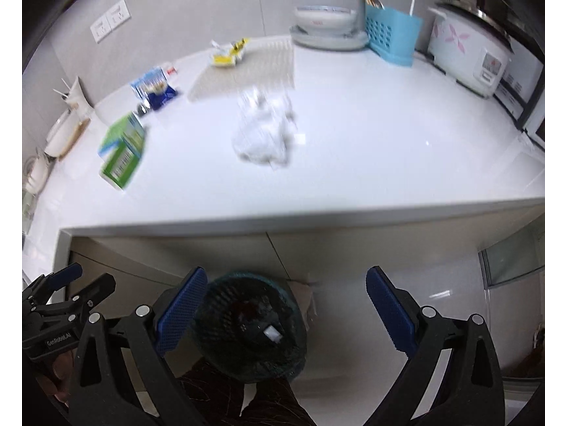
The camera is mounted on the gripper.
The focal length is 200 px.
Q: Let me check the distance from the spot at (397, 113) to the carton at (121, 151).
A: The vector from the spot at (397, 113) to the carton at (121, 151) has a length of 364 mm.
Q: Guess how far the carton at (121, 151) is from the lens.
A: From the viewpoint of this photo, the carton at (121, 151) is 180 mm away.
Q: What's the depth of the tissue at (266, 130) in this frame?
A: Seen from the camera, the tissue at (266, 130) lies at a depth of 159 mm.
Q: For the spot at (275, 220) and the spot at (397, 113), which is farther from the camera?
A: Seen from the camera, of the spot at (275, 220) and the spot at (397, 113) the further one is the spot at (397, 113).
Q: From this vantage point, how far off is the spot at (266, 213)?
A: The z-distance from the camera to the spot at (266, 213) is 169 mm.
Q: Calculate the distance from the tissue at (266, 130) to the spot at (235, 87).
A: The distance of the tissue at (266, 130) from the spot at (235, 87) is about 183 mm.
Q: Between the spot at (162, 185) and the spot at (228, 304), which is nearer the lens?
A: Of the spot at (228, 304) and the spot at (162, 185), the lower depth value goes to the spot at (162, 185).
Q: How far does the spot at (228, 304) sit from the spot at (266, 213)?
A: From the spot at (266, 213) to the spot at (228, 304) it is 496 mm.
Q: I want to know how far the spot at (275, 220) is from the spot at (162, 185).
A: The spot at (162, 185) lies at a distance from the spot at (275, 220) of about 136 mm.
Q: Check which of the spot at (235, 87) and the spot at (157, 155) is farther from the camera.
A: For the spot at (235, 87) versus the spot at (157, 155), the deeper object is the spot at (235, 87).
